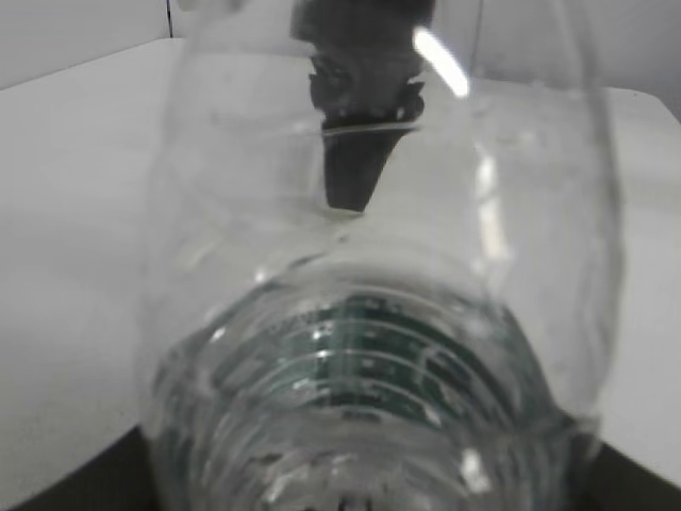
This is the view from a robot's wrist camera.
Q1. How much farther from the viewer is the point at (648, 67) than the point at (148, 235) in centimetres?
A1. 29.1 centimeters

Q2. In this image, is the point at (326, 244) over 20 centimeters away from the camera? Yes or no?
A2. yes

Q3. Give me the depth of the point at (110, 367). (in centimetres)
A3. 19.3 centimeters

